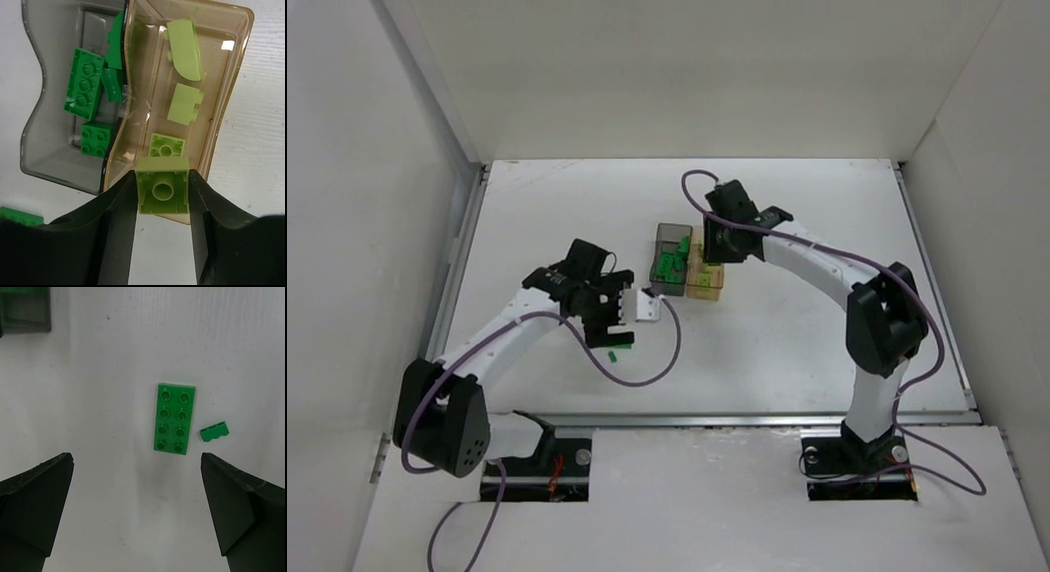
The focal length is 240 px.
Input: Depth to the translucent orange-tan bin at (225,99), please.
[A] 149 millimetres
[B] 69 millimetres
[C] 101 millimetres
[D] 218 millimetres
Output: [D]
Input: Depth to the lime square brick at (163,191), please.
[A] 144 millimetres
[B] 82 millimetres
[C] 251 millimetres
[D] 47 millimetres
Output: [A]
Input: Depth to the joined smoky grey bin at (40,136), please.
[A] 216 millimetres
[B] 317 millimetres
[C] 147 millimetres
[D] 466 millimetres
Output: [A]
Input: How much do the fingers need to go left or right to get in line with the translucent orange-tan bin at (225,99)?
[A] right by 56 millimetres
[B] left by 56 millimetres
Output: [A]
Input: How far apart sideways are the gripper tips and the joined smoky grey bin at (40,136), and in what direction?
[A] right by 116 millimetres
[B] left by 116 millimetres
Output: [B]
